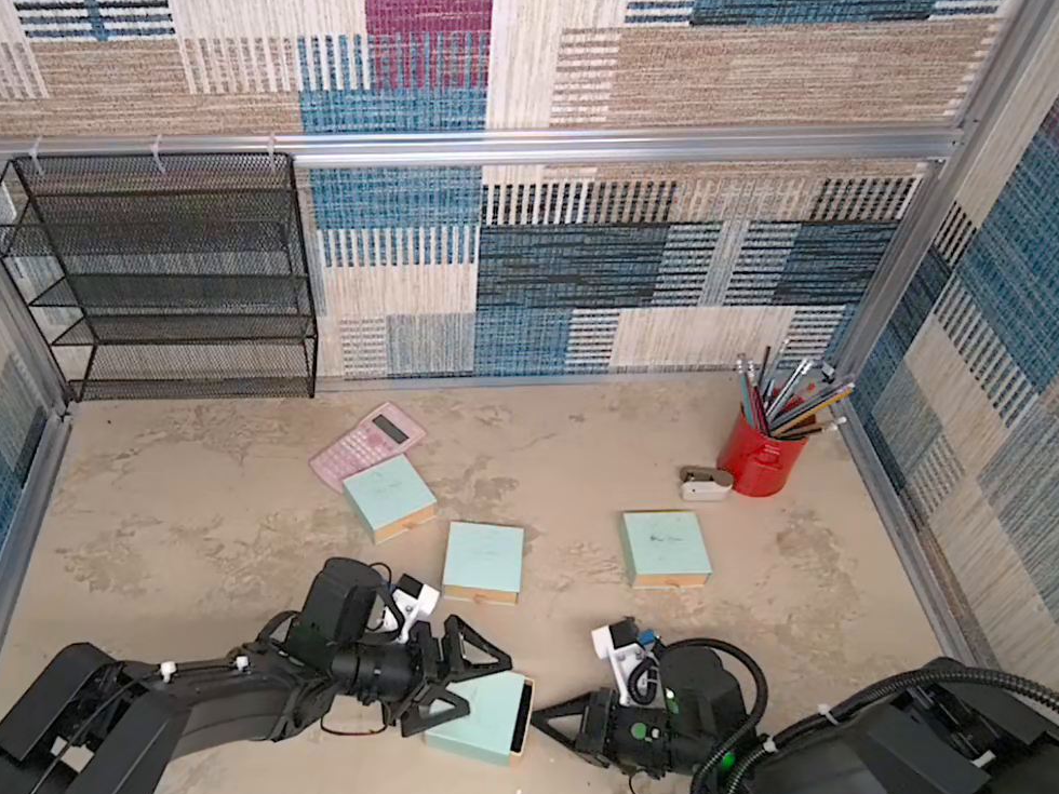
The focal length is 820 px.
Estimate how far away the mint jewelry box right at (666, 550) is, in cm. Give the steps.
Actual size ≈ 11.1 cm
Edge pixels: (621, 550), (712, 550)
Size in pixels = 712 − 621 = 91 px
Distance = focal length × actual size ÷ size in pixels = 820 × 11.1 ÷ 91 = 100.0 cm
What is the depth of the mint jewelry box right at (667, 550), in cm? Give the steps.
Actual size ≈ 10.3 cm
Edge pixels: (667, 510), (667, 591)
Size in pixels = 591 − 510 = 81 px
Distance = focal length × actual size ÷ size in pixels = 820 × 10.3 ÷ 81 = 104.3 cm
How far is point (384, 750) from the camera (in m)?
0.89
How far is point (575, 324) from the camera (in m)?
1.20
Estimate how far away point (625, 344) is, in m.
1.24
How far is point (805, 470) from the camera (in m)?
1.12
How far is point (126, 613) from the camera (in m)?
1.00
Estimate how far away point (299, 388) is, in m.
1.08
